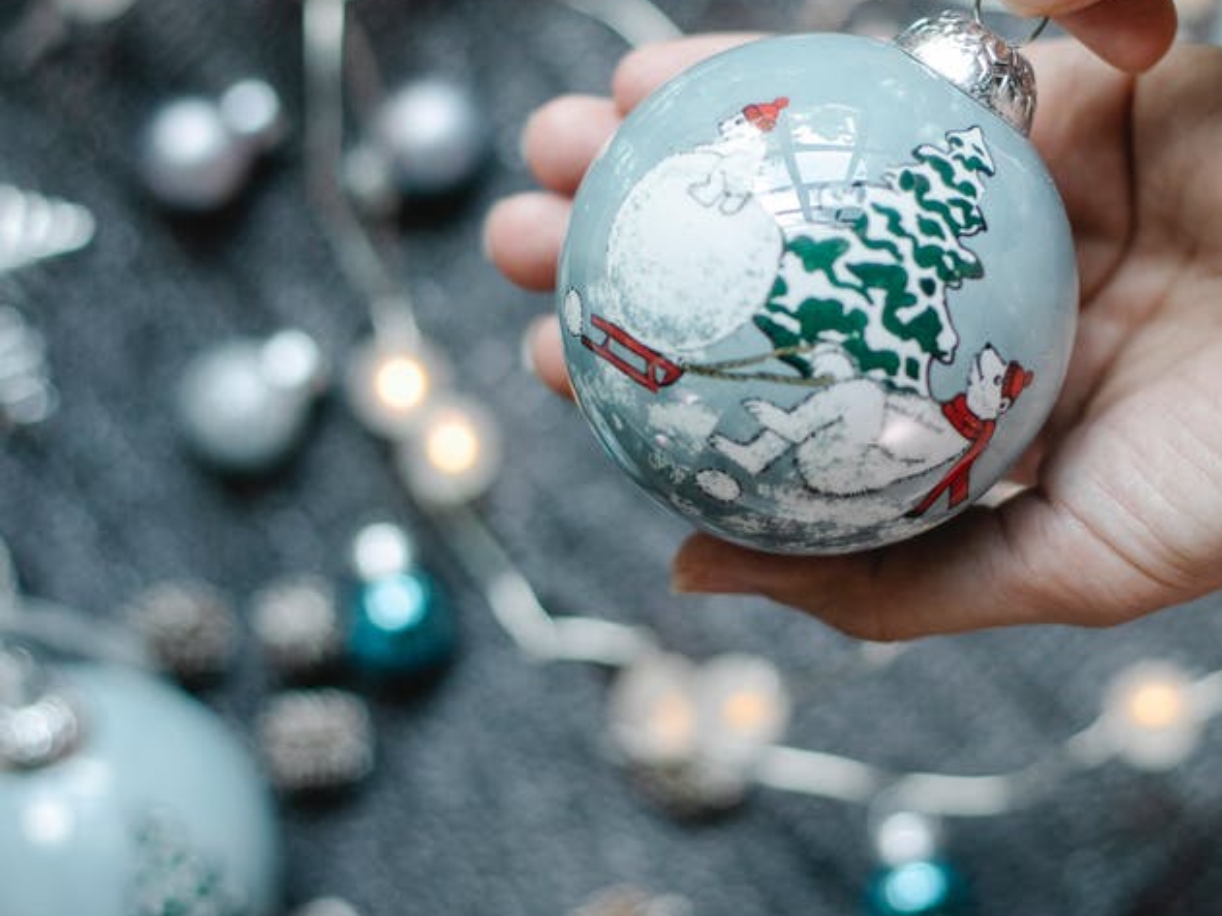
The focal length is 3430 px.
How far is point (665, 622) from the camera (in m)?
0.697
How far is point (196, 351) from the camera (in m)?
0.706
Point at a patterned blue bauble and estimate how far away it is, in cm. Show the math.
Position in the image: (822, 283)
Edges: (676, 506), (992, 37)
Size in the image = sqrt((992 - 676)**2 + (506 - 37)**2) = 566 px
Physical size ~ 8.4 cm
Depth = focal length * physical size / size in the image = 3430 * 8.4 / 566 = 50.9 cm
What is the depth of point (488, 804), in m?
0.692
